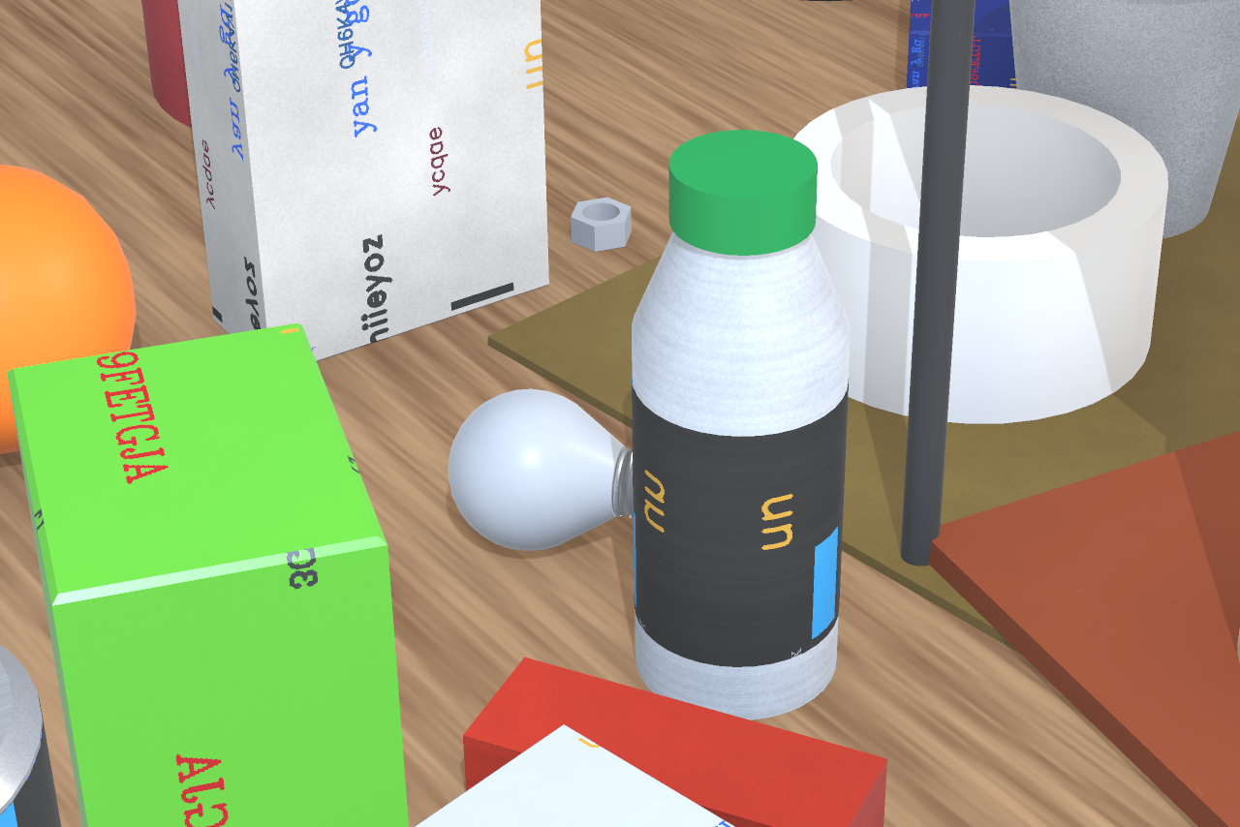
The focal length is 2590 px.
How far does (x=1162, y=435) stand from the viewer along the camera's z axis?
2.166ft

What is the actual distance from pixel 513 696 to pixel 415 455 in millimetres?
127

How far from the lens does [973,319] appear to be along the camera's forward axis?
25.55 inches

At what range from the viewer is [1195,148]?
729 mm

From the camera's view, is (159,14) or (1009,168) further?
(159,14)

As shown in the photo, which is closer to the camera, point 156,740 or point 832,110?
point 156,740

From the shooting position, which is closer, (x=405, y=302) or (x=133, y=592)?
(x=133, y=592)

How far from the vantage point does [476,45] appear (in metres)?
0.682

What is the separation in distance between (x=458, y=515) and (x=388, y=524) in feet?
0.057

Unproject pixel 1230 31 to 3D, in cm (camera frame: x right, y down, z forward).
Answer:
(16.7, -10.4, 70.6)

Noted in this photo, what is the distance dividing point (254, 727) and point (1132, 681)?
1.064ft

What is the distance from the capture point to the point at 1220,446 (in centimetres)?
64.3

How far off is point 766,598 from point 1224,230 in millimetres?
261

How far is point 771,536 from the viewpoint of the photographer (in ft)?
1.789

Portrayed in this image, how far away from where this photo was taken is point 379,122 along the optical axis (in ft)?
2.217

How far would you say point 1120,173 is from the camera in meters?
0.680

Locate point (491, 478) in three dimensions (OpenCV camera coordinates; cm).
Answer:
(-3.0, 1.5, 60.3)
